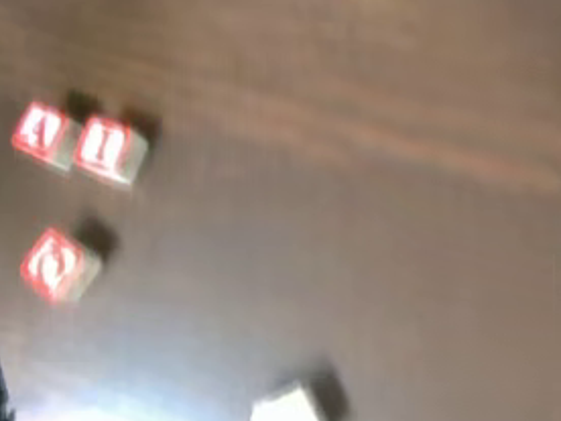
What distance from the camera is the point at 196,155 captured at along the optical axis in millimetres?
423

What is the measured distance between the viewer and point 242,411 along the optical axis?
1.274 feet

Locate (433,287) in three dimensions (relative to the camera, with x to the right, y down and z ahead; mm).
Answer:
(88, 44, 382)

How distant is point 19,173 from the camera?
1.457ft

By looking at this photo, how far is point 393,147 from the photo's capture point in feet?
1.32

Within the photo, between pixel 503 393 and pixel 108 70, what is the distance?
319mm

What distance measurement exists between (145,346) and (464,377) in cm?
18.6

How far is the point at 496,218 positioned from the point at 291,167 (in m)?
0.13

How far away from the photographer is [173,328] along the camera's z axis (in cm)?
40.5

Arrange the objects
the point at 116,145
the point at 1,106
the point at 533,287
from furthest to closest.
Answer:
1. the point at 1,106
2. the point at 116,145
3. the point at 533,287

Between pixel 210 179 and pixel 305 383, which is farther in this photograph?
pixel 210 179

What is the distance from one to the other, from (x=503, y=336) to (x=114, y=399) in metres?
0.23

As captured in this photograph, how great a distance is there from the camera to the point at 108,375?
40.6cm

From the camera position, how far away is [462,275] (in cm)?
38.0

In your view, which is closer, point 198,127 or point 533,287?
point 533,287

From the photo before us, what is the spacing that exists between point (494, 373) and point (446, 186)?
0.11 meters

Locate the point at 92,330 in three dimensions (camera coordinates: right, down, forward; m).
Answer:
(-0.116, 0.073, 0.414)

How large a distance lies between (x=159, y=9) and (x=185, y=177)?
0.407 feet

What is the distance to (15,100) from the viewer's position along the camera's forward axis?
0.46 metres

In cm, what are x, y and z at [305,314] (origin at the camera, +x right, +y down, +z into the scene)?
(1.5, 6.0, 39.2)

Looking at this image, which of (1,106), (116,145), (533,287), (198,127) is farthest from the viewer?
(1,106)

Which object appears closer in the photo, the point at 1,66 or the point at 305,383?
the point at 305,383

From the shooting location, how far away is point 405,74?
0.41 metres
